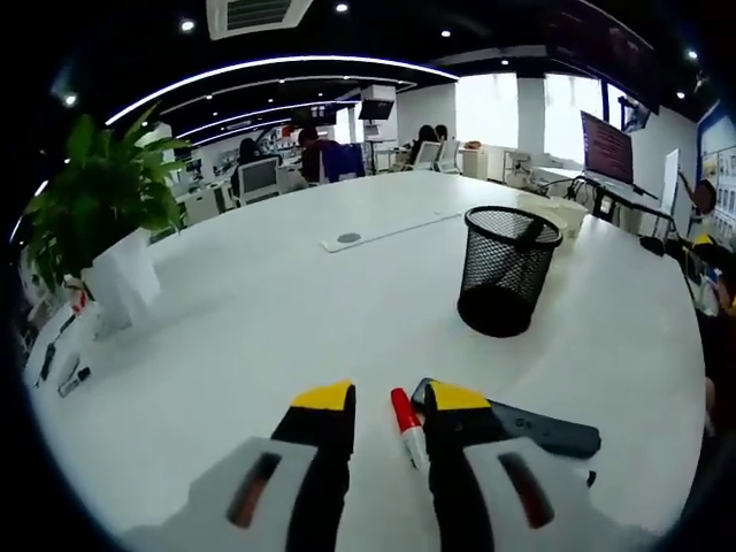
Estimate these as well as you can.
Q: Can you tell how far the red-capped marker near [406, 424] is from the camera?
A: 13.1cm
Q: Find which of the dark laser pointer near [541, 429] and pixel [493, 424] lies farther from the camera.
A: the dark laser pointer near [541, 429]
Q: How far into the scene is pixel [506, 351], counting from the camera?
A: 18.7cm
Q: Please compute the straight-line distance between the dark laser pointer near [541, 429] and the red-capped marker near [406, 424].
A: 9.0cm
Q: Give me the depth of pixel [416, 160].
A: 268.5cm
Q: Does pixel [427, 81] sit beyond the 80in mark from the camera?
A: yes
